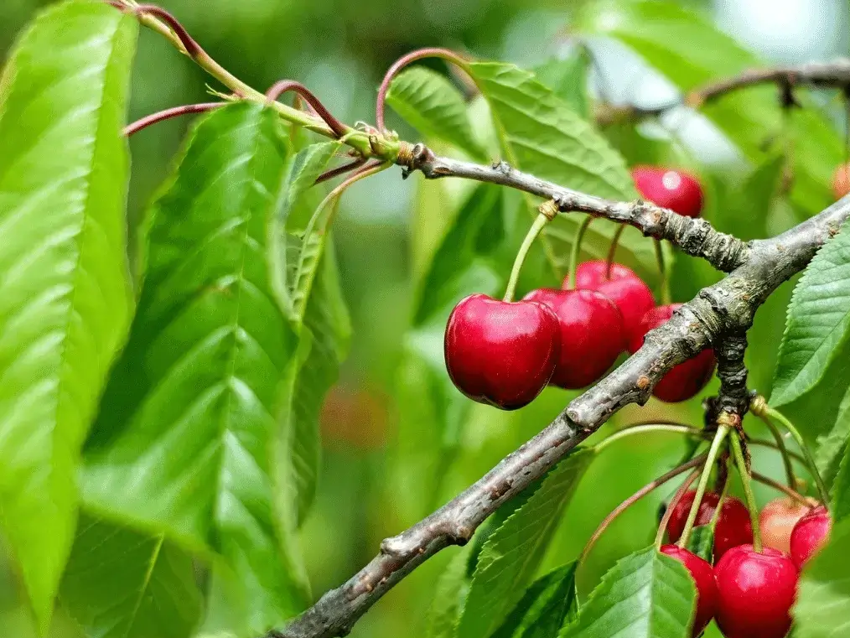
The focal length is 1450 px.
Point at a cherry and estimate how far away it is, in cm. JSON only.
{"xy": [501, 350], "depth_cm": 29.1}
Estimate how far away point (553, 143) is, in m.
0.355
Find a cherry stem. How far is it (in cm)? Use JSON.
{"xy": [703, 482], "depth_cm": 28.4}
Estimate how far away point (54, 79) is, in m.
0.244
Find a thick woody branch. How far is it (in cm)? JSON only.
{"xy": [590, 205], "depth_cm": 30.4}
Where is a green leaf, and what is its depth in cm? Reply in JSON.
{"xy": [209, 376], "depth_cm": 24.8}
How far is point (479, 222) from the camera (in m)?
0.373
